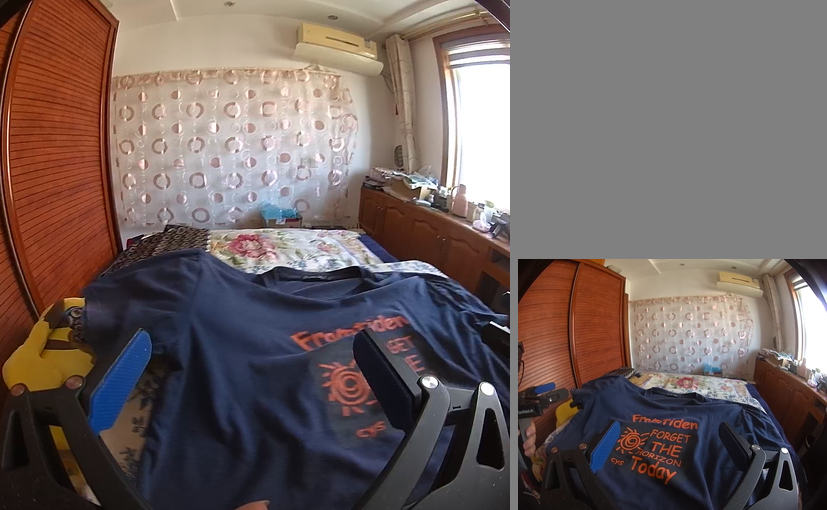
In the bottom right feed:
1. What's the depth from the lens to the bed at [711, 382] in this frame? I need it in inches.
That's 51.2 inches.
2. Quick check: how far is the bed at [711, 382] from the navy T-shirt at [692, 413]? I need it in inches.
Roughly 40.7 inches.
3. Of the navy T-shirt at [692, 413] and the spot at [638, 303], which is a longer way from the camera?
The spot at [638, 303], by depth.
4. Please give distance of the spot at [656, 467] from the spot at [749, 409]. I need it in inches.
About 13.9 inches apart.
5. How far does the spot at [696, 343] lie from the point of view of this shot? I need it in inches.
Around 77.6 inches.
